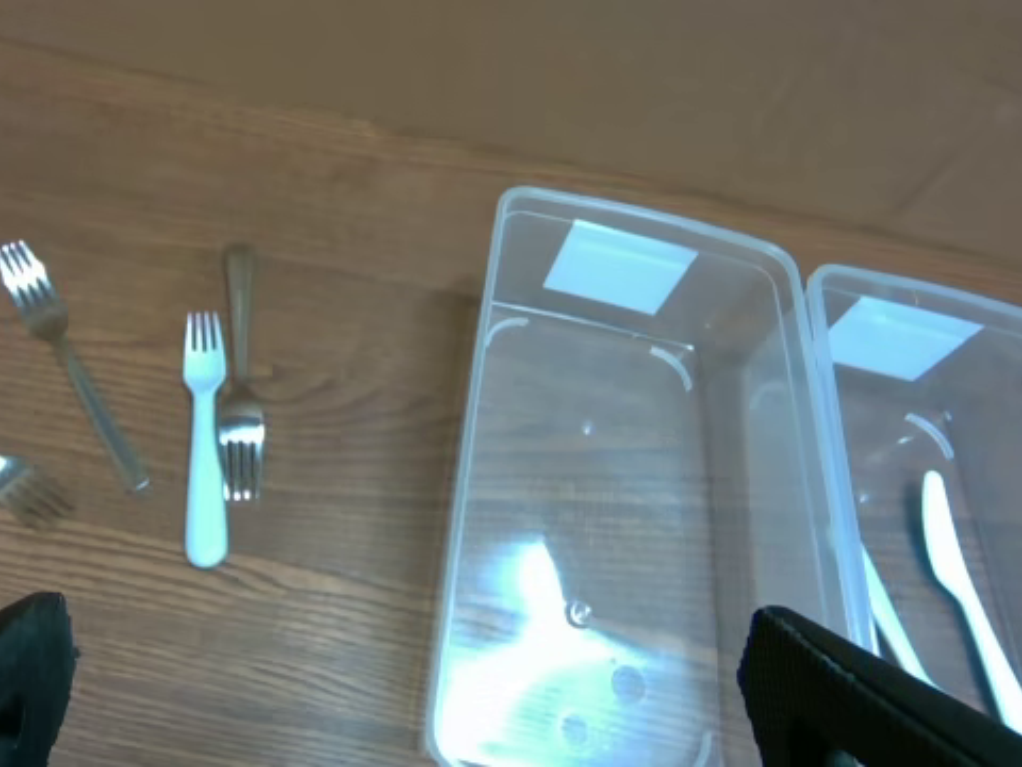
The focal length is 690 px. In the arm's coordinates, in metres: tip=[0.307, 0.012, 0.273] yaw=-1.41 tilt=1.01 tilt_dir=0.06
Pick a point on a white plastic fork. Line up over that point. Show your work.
White plastic fork: pixel (203, 358)
Going straight down, the gripper lands at: (316, 756)
Error right in the picture: about -0.085 m
Error up in the picture: about 0.216 m
Picture right, in the arm's axes = (cos(yaw), sin(yaw)) = (cos(-1.41), sin(-1.41)) = (0.160, -0.987)
Picture up, in the arm's axes = (-sin(yaw), cos(yaw)) = (0.987, 0.160)
Move = error right * picture right + error up * picture up = -0.085 * (0.160, -0.987) + 0.216 * (0.987, 0.160) = (0.200, 0.118) m
New position = tip + move = (0.307, 0.012) + (0.200, 0.118) = (0.507, 0.130) m
Length of the move = sqrt(0.200^2 + 0.118^2) = 0.232 m
Lined up to begin with (within 0.02 m)? 0.232 >= 0.02, so no
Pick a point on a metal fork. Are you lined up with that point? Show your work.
Metal fork: pixel (41, 309)
Going straight down, the gripper lands at: (316, 756)
Error right in the picture: about -0.189 m
Error up in the picture: about 0.243 m
Picture right, in the arm's axes = (cos(yaw), sin(yaw)) = (cos(-1.41), sin(-1.41)) = (0.160, -0.987)
Picture up, in the arm's axes = (-sin(yaw), cos(yaw)) = (0.987, 0.160)
Move = error right * picture right + error up * picture up = -0.189 * (0.160, -0.987) + 0.243 * (0.987, 0.160) = (0.210, 0.225) m
New position = tip + move = (0.307, 0.012) + (0.210, 0.225) = (0.517, 0.237) m
Length of the move = sqrt(0.210^2 + 0.225^2) = 0.308 m
Lined up (within 0.02 m)? 0.308 >= 0.02, so no
